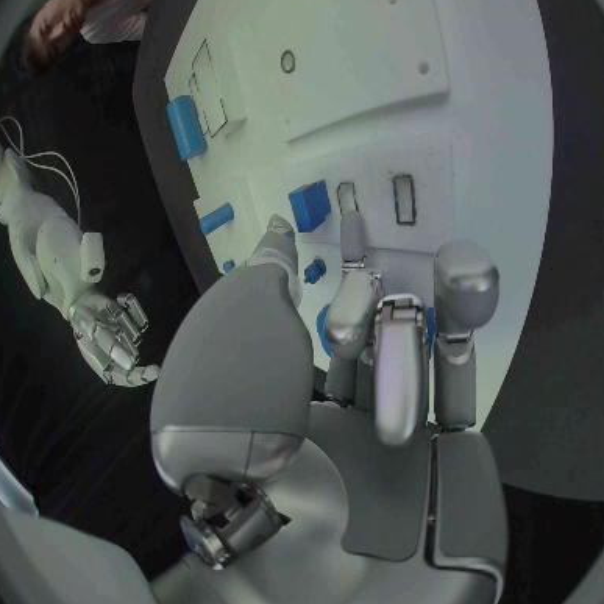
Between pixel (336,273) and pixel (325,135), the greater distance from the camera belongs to pixel (336,273).
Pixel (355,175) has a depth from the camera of 11.3 centimeters.
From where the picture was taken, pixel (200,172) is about 25.5 centimeters away.
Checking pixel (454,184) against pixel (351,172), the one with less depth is pixel (454,184).
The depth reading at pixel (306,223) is 12.5 centimeters.
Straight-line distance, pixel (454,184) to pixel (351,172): 5.8 centimeters.
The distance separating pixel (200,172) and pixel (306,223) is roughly 22.0 centimeters.
